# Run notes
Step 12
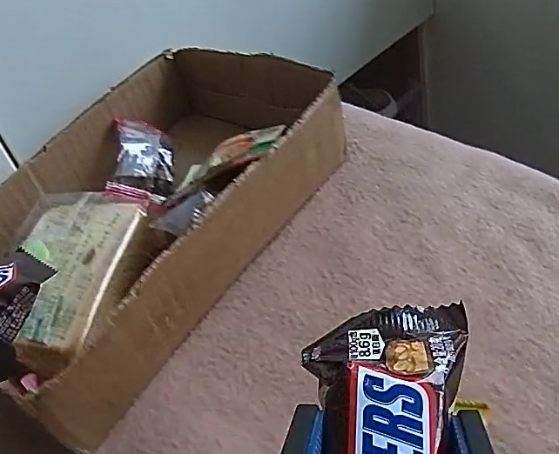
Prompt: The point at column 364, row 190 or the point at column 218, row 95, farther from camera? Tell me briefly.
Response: I'd go with the point at column 218, row 95.

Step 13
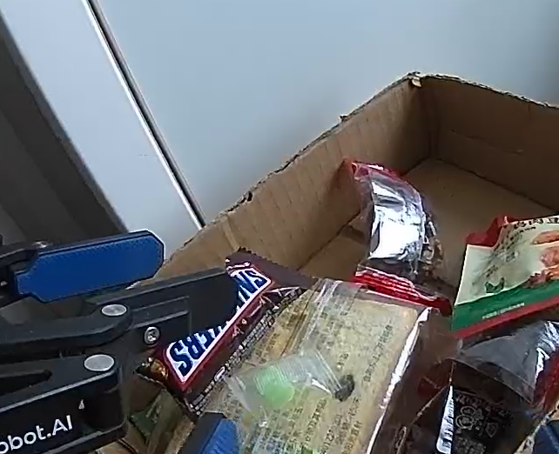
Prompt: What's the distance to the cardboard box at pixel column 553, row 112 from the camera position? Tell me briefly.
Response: Close to 0.243 m.

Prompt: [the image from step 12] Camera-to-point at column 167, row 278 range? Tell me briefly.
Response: Maybe 0.250 m.

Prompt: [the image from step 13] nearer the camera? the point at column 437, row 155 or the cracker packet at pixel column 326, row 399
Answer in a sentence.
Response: The cracker packet at pixel column 326, row 399 is in front.

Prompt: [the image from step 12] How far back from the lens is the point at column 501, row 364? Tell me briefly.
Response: Looks like 0.232 m.

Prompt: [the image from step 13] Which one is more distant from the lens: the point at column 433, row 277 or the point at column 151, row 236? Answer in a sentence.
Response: The point at column 433, row 277 is the more distant one.

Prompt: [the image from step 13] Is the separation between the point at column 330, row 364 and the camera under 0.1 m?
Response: no

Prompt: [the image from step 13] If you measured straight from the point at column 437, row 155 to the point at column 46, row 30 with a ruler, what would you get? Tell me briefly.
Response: About 0.238 m, straight-line.

